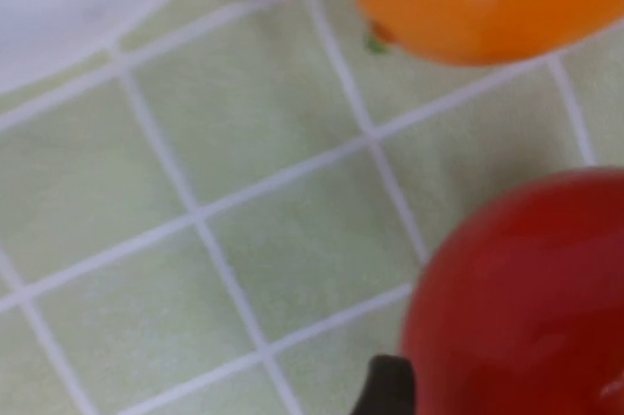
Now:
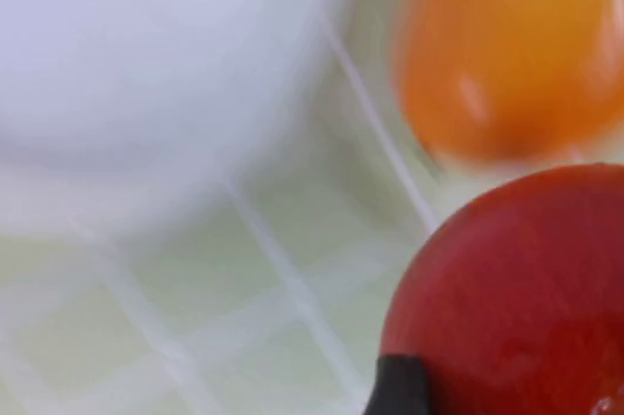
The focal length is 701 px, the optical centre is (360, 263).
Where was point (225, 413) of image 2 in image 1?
[72, 368]
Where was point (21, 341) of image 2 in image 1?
out of view
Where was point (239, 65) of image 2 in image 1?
out of view
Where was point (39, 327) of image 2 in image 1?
out of view
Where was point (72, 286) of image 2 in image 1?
out of view
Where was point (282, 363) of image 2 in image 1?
[148, 304]
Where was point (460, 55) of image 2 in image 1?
out of view
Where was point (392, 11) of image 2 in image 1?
out of view
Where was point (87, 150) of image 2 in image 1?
out of view
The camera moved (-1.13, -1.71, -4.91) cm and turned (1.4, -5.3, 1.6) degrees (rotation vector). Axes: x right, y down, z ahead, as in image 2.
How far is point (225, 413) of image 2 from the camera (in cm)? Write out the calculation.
In image 1: (72, 368)
Lens distortion: small
Without the rotation = (72, 368) rotated by (-1.4, 5.3, -1.6) degrees = (147, 389)
Shift in x = 147 - 225 = -78 px
Pixels from centre = 147 - 360 = -213 px
Depth = (focal length * move right - pixels from centre * move ahead) / shift = (701 * (-1.13) - (-213) * (-4.91)) / (-78) = (-792.13 - 1045.83) / (-78) = -1837.96 / (-78) = 23.6 cm
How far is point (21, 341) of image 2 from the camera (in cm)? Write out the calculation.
In image 1: out of view, so can't triangulate
Depth by eye ≈ 24.3 cm
